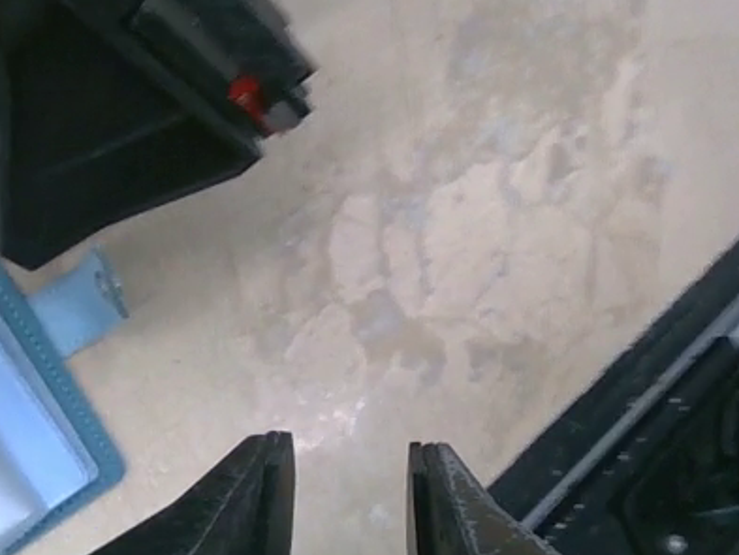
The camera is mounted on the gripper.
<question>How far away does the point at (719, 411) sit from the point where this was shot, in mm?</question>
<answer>405 mm from the camera.</answer>
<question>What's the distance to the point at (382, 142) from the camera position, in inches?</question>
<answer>Roughly 13.0 in.</answer>
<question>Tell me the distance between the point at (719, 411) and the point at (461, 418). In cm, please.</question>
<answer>I get 15.6 cm.</answer>
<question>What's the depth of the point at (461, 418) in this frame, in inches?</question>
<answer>Around 13.2 in.</answer>
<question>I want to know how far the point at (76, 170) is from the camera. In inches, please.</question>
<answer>I'd estimate 7.9 in.</answer>
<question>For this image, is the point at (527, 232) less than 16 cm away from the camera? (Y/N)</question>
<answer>N.</answer>
